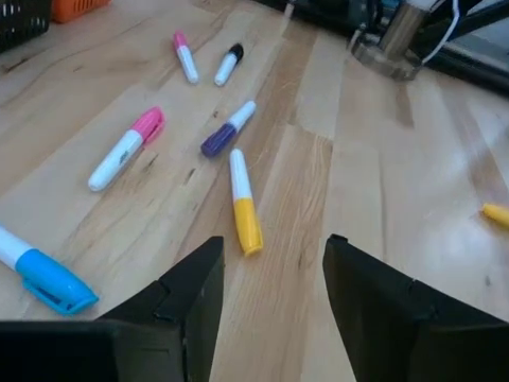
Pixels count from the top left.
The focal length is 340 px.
Input: Which way must you shift to be aligned with the pink-capped marker at pixel [182, 49]: left or right?
Output: left
Input: How far must you still advance to be level with the pink-capped marker at pixel [182, 49]? I need it in centimeters. Digits only.
Output: 25.6
